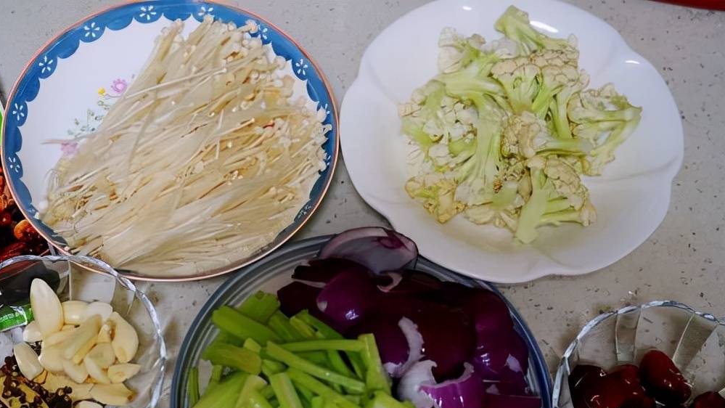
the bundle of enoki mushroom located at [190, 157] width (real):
12.9 cm
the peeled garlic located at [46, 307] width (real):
1.6 cm
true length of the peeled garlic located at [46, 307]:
3.2 cm
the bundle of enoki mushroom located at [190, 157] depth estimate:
57.4 cm
